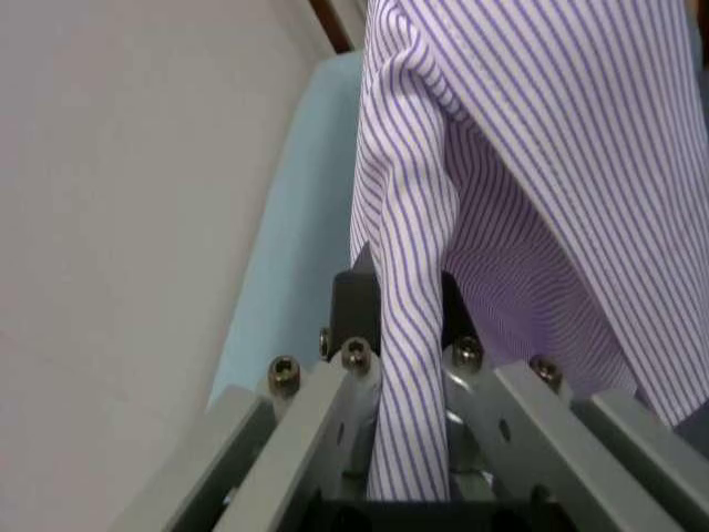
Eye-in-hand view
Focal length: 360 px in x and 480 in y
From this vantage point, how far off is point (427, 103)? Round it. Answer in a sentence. Measured from the camera, point (427, 103) is 11 centimeters away.
